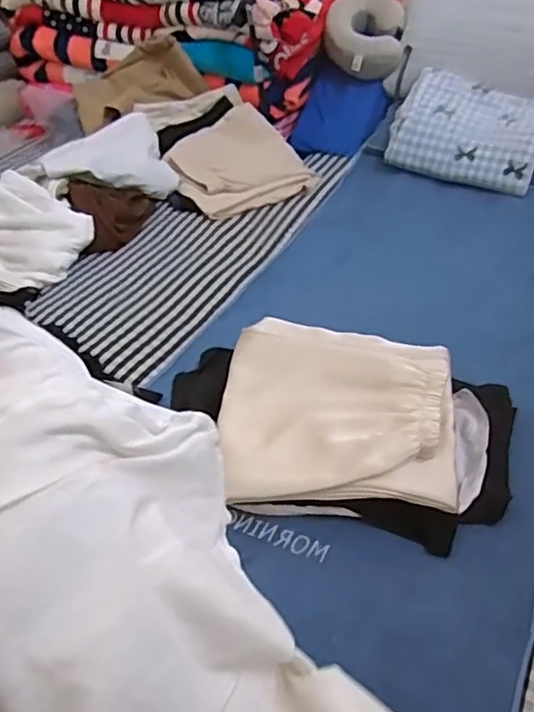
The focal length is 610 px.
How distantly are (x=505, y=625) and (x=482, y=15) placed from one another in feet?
5.090

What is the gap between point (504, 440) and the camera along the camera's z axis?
851 millimetres

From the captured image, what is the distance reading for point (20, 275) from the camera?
4.251 feet

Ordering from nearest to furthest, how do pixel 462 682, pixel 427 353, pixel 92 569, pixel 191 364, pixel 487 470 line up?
1. pixel 92 569
2. pixel 462 682
3. pixel 487 470
4. pixel 427 353
5. pixel 191 364

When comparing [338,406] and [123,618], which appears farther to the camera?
[338,406]

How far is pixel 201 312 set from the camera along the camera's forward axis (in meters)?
1.200

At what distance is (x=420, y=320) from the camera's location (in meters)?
1.157

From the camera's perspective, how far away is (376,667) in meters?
0.631

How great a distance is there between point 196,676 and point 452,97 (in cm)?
163.1

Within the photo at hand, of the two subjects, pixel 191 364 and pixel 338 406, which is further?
pixel 191 364

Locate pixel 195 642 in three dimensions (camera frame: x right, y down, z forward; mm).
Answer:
(-37, 147, 304)

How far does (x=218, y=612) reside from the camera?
0.309 m

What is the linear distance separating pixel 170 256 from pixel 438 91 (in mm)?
847

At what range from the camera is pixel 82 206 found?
140.9cm

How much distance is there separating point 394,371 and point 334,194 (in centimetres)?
77.9

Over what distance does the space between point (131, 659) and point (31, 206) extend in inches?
49.09

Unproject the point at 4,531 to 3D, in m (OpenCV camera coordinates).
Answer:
(-0.117, 0.079, 0.275)

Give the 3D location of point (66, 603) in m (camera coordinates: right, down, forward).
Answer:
(-0.090, 0.113, 0.275)

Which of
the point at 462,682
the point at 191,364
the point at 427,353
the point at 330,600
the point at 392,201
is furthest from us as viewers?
the point at 392,201

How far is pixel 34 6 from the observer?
1.940m

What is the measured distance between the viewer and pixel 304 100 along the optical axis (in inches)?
71.81

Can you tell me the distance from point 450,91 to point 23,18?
1.287 m

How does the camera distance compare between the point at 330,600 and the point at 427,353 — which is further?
the point at 427,353
